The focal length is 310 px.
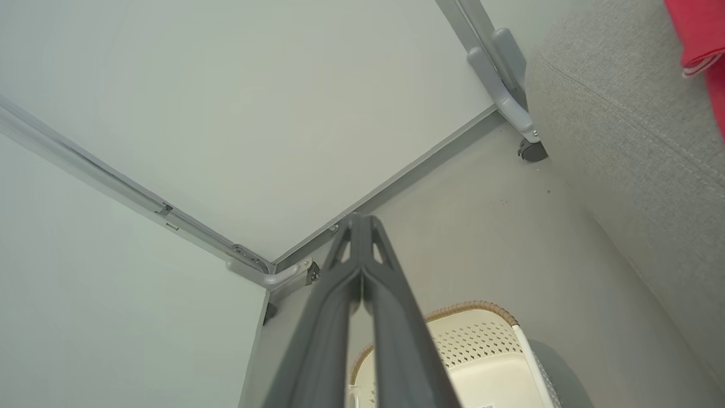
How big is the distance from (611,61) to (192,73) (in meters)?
0.810

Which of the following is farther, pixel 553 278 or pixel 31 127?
pixel 31 127

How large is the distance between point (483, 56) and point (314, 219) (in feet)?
2.226

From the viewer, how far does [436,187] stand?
895 mm

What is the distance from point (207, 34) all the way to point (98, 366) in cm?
75.6

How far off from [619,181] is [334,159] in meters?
0.701

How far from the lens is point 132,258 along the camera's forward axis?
75.8 centimetres

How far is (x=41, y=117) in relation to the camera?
75.9 cm

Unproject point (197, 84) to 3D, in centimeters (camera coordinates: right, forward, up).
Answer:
(-41.4, 74.1, 30.2)

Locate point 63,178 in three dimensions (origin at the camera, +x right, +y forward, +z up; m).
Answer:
(-0.759, 0.721, 0.065)

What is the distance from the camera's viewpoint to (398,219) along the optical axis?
3.057 feet

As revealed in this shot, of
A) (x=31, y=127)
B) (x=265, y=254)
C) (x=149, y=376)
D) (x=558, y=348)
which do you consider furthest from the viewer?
(x=265, y=254)

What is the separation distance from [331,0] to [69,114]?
75.7cm

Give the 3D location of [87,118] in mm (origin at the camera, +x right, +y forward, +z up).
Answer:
(-745, 773, 232)

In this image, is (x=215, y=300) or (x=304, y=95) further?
(x=215, y=300)

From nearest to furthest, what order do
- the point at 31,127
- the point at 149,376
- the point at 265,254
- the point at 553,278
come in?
the point at 553,278
the point at 149,376
the point at 31,127
the point at 265,254

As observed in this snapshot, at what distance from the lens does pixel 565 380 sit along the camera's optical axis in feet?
1.477

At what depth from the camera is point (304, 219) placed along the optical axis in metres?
1.033

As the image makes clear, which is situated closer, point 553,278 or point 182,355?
point 553,278

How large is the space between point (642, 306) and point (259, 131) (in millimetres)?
860

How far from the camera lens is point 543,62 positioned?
386 mm

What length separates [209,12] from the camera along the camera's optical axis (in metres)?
0.647

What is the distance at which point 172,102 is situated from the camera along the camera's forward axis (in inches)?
30.07
